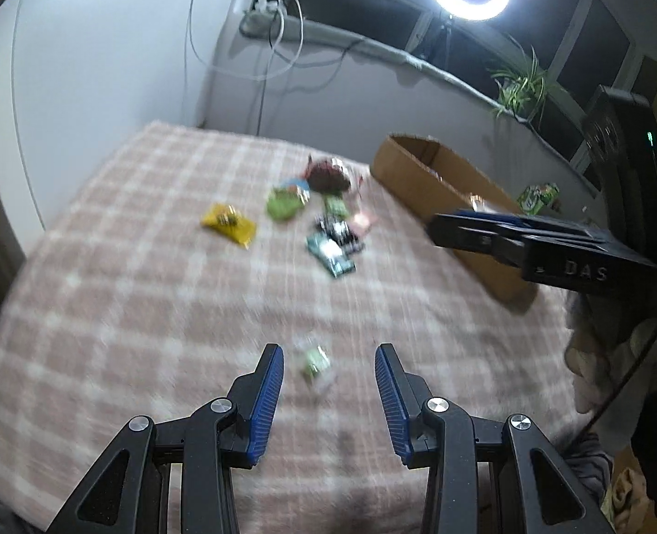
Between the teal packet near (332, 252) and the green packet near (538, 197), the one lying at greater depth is the green packet.
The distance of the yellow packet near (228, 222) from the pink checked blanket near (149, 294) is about 9 cm.
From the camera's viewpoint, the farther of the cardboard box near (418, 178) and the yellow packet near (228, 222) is the cardboard box.
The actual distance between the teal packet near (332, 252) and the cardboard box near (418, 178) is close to 16 cm.
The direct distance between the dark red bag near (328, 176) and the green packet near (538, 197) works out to 94 cm.
